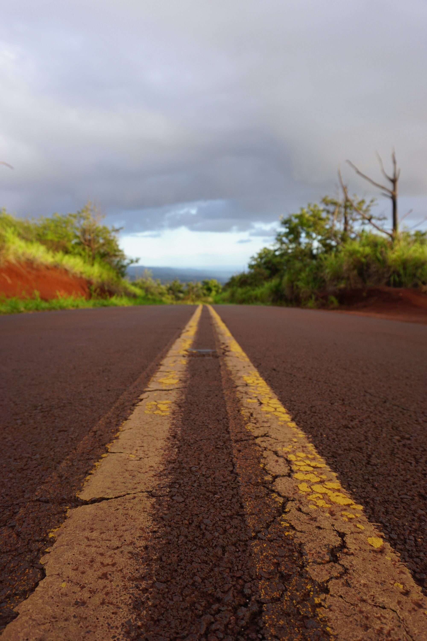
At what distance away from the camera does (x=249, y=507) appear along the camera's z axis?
3.96 feet

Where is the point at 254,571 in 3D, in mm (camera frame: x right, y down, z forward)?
(100, 612, 930)

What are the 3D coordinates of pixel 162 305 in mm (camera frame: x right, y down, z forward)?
(-2561, -778, 19172)

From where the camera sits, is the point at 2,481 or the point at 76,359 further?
the point at 76,359

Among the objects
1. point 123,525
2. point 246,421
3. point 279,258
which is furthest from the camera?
point 279,258

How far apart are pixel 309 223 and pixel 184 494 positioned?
82.2 feet

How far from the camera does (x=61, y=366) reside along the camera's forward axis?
3.30 metres

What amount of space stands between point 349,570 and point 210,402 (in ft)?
4.59

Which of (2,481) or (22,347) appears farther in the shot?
(22,347)

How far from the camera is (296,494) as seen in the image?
1.29 metres

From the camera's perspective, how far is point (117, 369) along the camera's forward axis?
126 inches

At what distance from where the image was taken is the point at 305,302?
17641 millimetres

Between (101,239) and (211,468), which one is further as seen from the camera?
(101,239)

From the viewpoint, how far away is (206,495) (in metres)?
1.28

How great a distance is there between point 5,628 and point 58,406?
1531mm

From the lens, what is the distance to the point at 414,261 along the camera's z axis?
43.4 ft

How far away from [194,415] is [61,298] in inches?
500

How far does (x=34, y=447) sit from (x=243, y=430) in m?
0.95

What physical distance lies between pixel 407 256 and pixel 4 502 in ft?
48.3

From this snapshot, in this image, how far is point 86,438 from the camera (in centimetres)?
176

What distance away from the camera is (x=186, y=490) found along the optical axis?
1.31m

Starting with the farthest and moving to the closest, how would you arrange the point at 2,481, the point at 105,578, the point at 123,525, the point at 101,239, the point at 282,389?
the point at 101,239 → the point at 282,389 → the point at 2,481 → the point at 123,525 → the point at 105,578

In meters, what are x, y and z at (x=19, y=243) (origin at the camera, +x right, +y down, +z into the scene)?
(-6.97, -2.75, 13.68)
